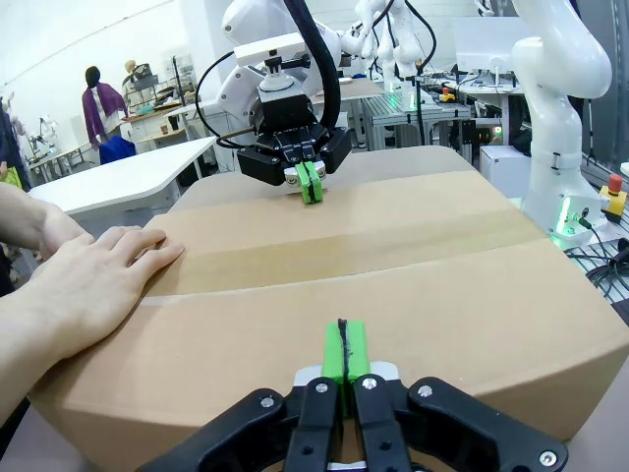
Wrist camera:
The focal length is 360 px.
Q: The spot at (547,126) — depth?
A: 539 mm
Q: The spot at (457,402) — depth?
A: 86 mm
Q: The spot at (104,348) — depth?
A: 189 mm
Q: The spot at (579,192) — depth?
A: 570 mm
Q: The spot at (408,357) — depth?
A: 158 mm
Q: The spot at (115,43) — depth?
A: 4014 mm
